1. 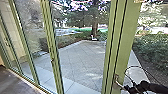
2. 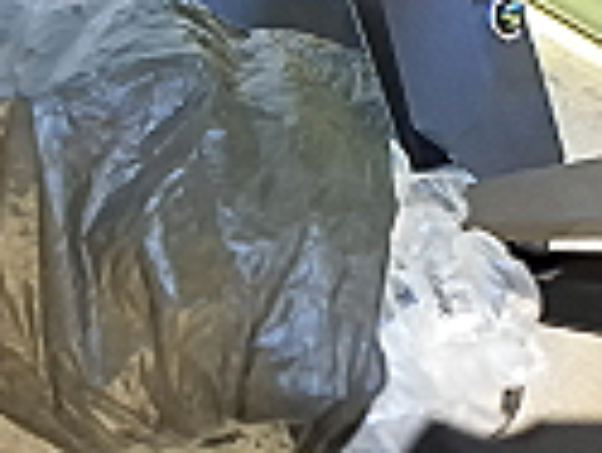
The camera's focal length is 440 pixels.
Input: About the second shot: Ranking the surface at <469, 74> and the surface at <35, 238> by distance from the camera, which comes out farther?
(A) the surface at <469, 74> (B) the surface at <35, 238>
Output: (A)
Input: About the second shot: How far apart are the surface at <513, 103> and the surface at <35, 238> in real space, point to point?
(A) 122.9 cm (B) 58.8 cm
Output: (B)
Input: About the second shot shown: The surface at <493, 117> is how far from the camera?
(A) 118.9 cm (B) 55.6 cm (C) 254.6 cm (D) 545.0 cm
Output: (B)
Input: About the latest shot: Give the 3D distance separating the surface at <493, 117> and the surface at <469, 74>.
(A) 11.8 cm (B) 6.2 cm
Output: (B)
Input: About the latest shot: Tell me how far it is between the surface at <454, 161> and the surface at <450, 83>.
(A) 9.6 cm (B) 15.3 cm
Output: (A)
